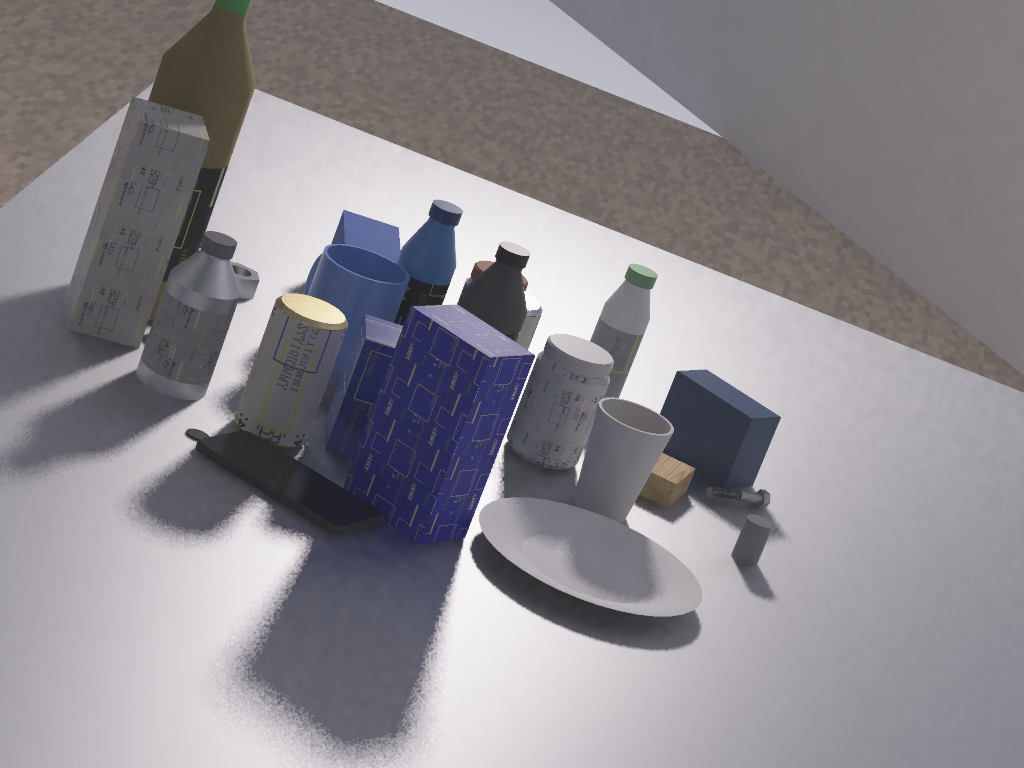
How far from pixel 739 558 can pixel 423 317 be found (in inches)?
16.85

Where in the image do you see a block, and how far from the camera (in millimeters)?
(667, 480), 3115 millimeters

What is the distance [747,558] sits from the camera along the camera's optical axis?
3054 mm

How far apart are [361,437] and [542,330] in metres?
0.56

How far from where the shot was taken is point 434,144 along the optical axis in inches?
263.00

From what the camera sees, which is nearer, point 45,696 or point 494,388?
point 45,696

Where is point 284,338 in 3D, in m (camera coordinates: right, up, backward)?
(-0.195, 0.039, -2.882)

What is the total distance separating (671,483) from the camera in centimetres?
311.5

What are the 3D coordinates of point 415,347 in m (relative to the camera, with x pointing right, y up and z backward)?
(-0.081, 0.031, -2.821)

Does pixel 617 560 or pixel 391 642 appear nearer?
pixel 391 642

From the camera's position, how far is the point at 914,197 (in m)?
6.99

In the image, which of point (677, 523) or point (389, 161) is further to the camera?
point (389, 161)

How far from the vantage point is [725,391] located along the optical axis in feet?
10.64

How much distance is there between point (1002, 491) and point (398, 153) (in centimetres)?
82.7

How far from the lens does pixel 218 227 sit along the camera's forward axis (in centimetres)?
340.6

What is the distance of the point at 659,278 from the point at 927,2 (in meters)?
3.38

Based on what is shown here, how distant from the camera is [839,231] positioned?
716.5cm

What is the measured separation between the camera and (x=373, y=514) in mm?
2834
